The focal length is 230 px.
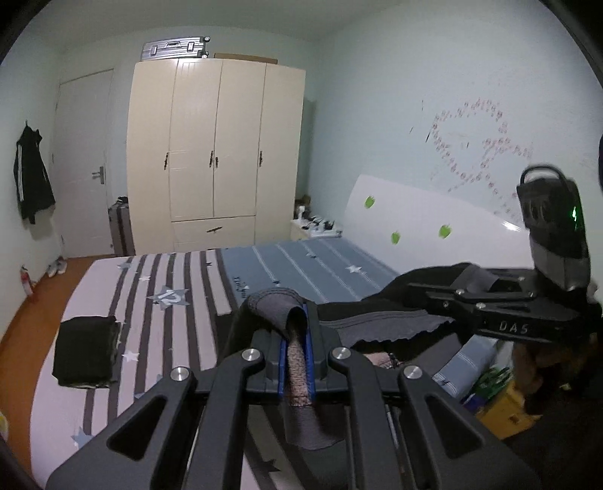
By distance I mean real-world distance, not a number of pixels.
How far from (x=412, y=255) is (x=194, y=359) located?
1.266m

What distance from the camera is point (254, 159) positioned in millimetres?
1875

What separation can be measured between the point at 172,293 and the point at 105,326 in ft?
1.402

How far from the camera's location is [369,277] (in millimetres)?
1317

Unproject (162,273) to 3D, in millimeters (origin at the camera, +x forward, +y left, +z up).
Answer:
(1123, 719, -140)

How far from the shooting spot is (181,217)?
1.797 metres

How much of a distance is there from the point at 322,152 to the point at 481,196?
67.83 inches

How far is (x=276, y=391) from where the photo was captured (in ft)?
0.218

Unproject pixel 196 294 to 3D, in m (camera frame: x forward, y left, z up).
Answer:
(1.016, 0.461, -0.220)

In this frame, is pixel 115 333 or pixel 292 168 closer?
pixel 115 333

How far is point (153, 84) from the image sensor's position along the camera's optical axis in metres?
1.233

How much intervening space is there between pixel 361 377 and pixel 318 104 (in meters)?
2.757

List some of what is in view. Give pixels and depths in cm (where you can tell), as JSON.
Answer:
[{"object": "silver suitcase", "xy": [175, 48]}, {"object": "cream wardrobe", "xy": [215, 151], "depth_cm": 170.6}]

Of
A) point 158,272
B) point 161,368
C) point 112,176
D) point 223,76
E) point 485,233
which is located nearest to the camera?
point 161,368

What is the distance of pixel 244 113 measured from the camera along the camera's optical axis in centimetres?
167.3

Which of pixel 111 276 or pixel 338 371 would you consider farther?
pixel 111 276

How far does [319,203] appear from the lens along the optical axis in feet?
7.973

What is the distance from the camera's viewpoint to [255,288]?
1122mm
